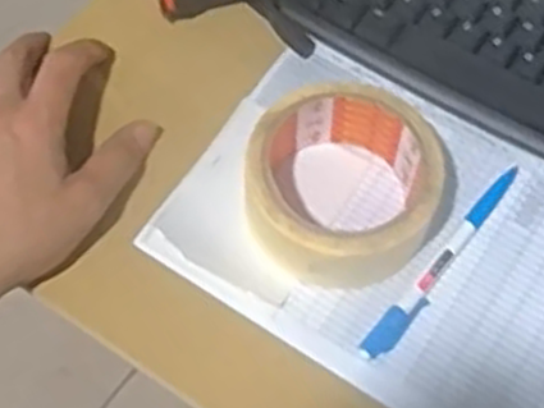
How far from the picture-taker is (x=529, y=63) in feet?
1.881

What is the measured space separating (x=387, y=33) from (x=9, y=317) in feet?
3.801

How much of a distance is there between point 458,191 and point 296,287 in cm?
10.4

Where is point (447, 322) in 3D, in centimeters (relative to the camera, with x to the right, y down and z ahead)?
(8.9, 6.1, 52.0)

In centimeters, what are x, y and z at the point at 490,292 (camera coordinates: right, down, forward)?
(11.3, 4.6, 52.8)

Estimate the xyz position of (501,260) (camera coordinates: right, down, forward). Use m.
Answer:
(0.120, 0.029, 0.536)

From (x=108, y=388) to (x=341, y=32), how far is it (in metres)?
1.147

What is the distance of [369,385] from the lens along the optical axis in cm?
50.1

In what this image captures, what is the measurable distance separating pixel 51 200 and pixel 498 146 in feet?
0.807

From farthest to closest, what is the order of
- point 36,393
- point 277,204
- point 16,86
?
point 36,393 > point 16,86 > point 277,204

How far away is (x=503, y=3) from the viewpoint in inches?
23.26

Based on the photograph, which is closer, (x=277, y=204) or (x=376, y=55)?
(x=277, y=204)

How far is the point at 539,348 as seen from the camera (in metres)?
0.517

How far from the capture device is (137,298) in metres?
1.266

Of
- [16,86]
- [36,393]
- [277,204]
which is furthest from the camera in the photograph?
[36,393]

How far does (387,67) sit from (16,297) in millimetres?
1167

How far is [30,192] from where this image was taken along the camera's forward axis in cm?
50.6

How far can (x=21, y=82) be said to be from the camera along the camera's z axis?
0.550 metres

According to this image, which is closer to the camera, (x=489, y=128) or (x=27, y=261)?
(x=27, y=261)

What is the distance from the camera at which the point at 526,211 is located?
54.8 cm

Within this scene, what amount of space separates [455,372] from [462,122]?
145mm

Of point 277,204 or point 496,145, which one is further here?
point 496,145

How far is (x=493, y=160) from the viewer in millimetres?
559
